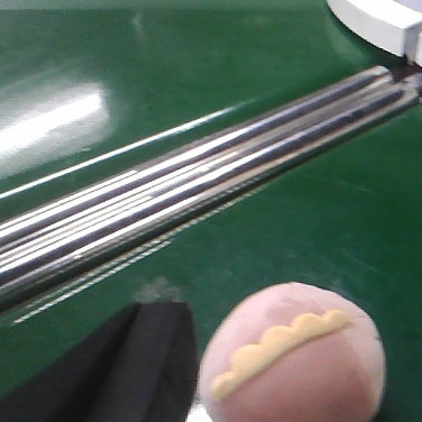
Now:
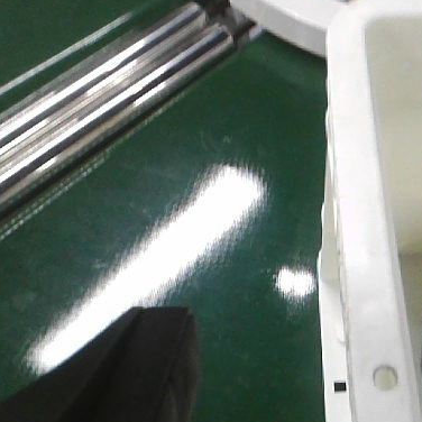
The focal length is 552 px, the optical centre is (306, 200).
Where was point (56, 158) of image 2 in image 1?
[255, 168]
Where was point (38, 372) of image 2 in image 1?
hidden
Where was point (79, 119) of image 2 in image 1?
[276, 142]
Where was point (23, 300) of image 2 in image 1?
[218, 275]
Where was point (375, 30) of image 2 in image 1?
out of view
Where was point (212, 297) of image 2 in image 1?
[411, 296]
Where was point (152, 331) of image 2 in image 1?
on the gripper
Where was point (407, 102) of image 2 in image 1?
out of view
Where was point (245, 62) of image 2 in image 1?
out of view
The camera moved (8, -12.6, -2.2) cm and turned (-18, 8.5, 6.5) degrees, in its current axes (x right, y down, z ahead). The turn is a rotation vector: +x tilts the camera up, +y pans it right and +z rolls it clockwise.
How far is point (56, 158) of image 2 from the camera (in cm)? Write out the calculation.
In image 1: (255, 168)
Lens distortion: small
Corrected for the turn = (255, 168) rotated by (18, -8.5, -6.5) degrees = (149, -7)
Shift in y = -7 - 158 = -165 px
Pixels from centre = -7 - 200 = -207 px
Depth = (focal length * move down - pixels from centre * move ahead) / shift = (552 * (-12.6) - (-207) * (-2.2)) / (-165) = (-6955.2 - 455.4) / (-165) = -7410.6 / (-165) = 44.9 cm
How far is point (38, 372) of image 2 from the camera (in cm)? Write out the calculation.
In image 1: hidden, so can't triangulate
Estimated depth ~ 36.4 cm
